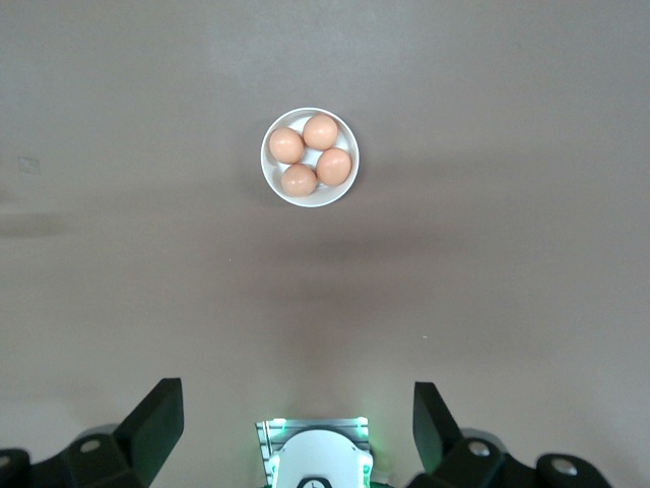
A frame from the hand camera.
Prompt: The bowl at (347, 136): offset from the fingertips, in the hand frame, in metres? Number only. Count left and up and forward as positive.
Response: (-0.039, 0.154, 0.333)

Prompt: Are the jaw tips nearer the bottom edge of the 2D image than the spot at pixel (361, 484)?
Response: no

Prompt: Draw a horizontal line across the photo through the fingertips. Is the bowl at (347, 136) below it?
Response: no

